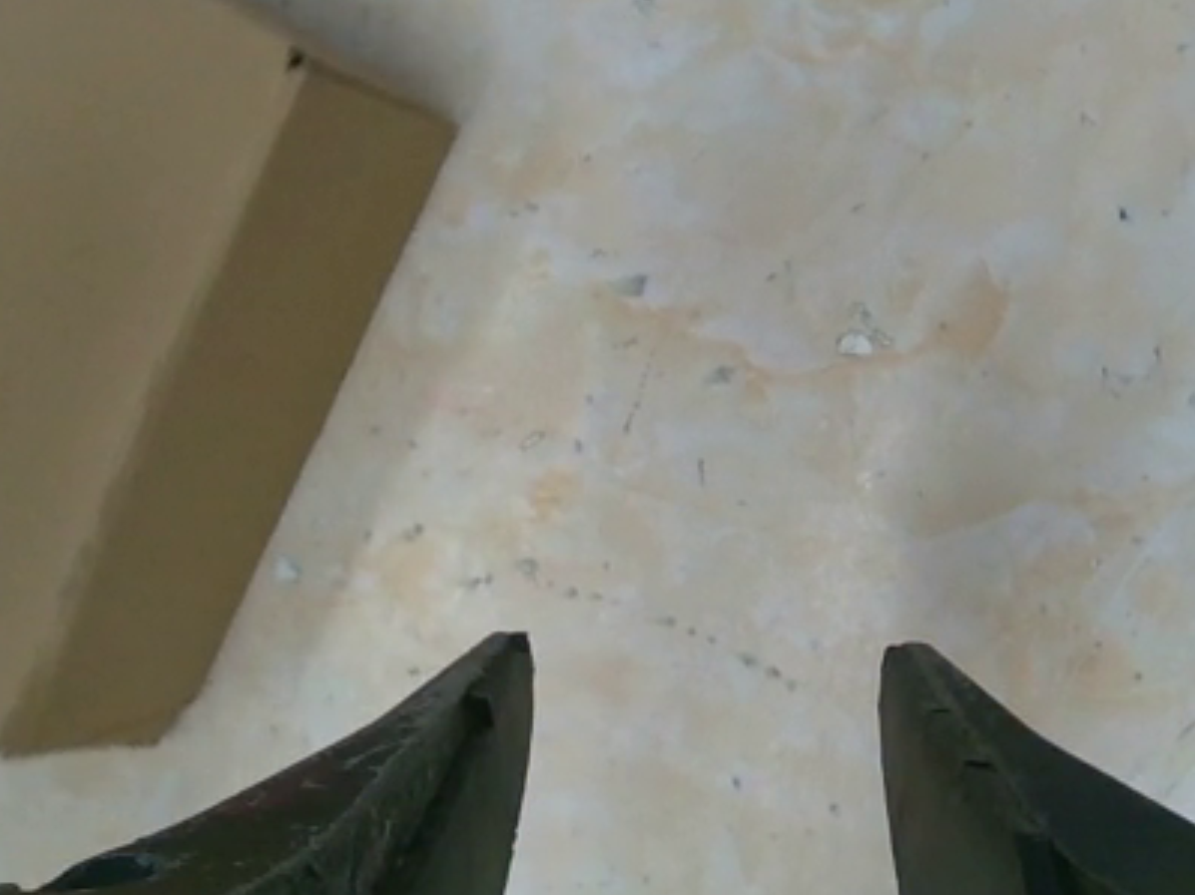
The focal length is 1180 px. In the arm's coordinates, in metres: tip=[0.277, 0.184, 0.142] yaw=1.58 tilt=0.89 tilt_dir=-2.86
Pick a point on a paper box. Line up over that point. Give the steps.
Paper box: at (7, 303)
Spot straight below the gripper: (876, 595)
Gap right in the image ~ -0.198 m
Gap up in the image ~ 0.067 m
Image right, in the arm's axes = (cos(yaw), sin(yaw)) = (cos(1.58), sin(1.58)) = (-0.009, 1.000)
Image up, in the arm's axes = (-sin(yaw), cos(yaw)) = (-1.000, -0.009)
Move = gap right * image right + gap up * image up = -0.198 * (-0.009, 1.000) + 0.067 * (-1.000, -0.009) = (-0.065, -0.199) m
New position = tip + move = (0.277, 0.184) + (-0.065, -0.199) = (0.212, -0.015) m
Length of the move = sqrt((-0.065)**2 + (-0.199)**2) = 0.209 m
Lined up already (within 0.02 m)? 0.209 >= 0.02, so no
